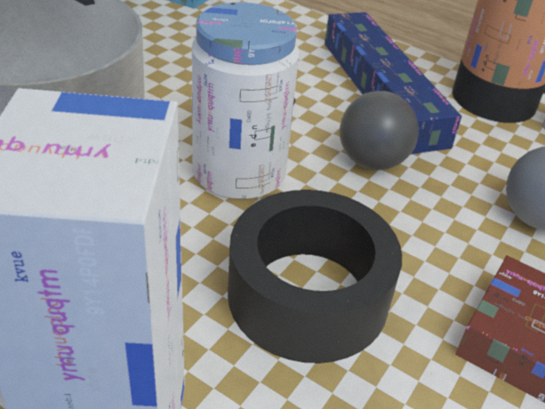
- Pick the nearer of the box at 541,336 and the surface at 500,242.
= box at 541,336
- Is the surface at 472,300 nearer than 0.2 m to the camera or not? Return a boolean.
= False
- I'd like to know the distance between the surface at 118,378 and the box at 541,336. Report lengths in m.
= 0.263
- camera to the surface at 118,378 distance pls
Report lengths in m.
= 0.256
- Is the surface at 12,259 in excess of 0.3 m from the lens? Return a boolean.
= False
